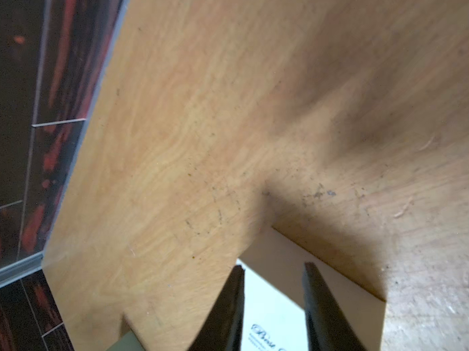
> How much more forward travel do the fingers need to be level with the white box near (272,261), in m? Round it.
approx. 0.03 m
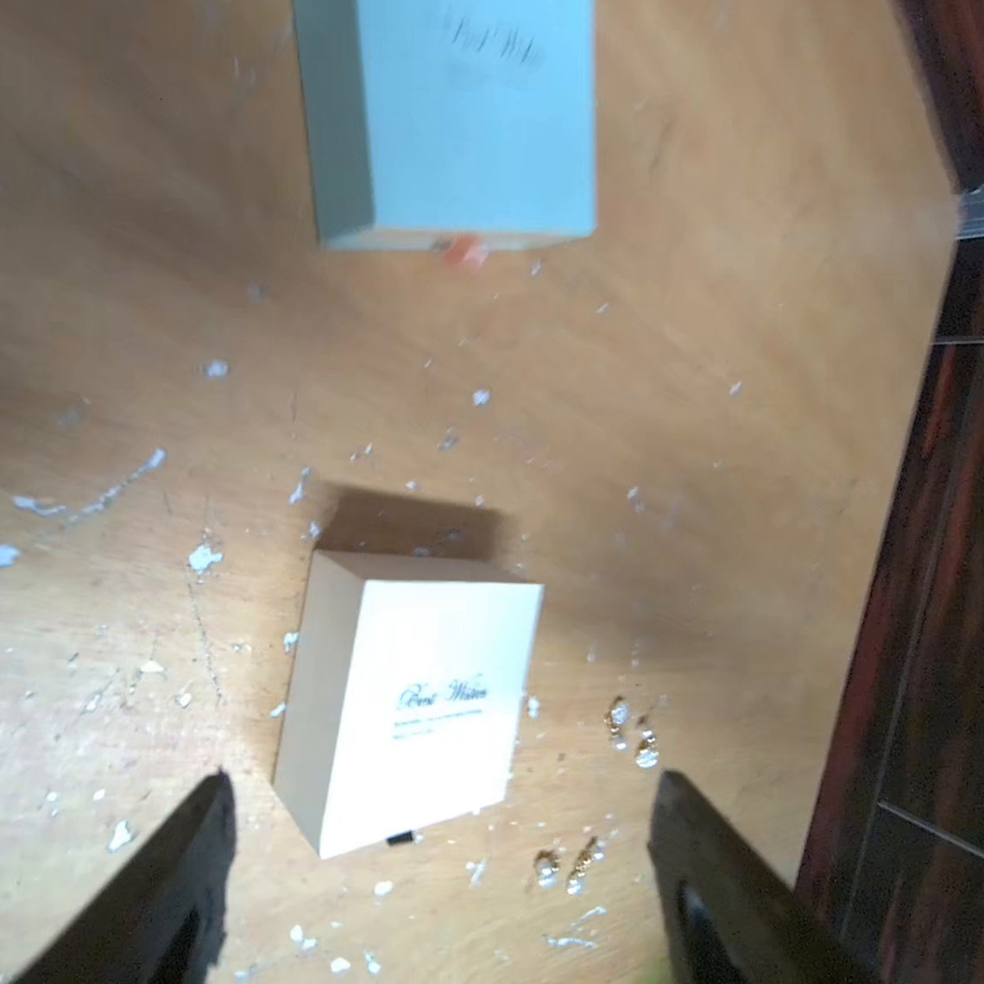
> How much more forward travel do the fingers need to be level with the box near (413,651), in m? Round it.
approx. 0.08 m
